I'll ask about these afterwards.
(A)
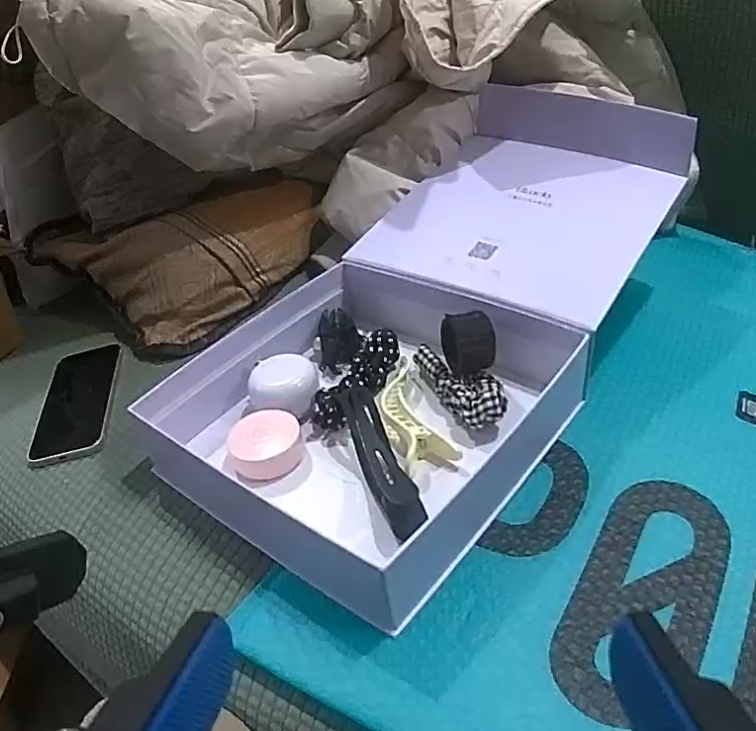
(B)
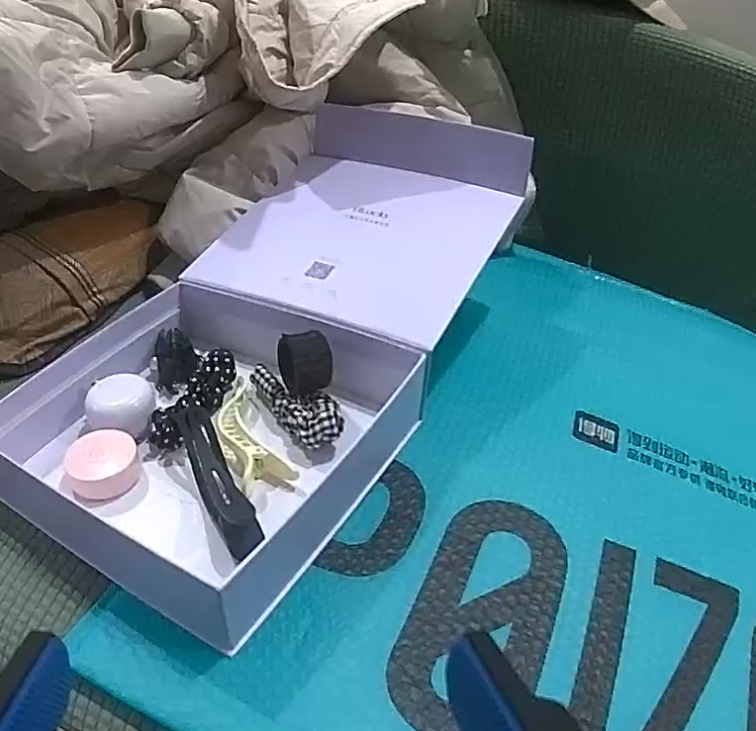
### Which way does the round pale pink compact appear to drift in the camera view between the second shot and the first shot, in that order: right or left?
Right.

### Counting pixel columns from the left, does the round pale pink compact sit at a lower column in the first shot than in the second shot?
No.

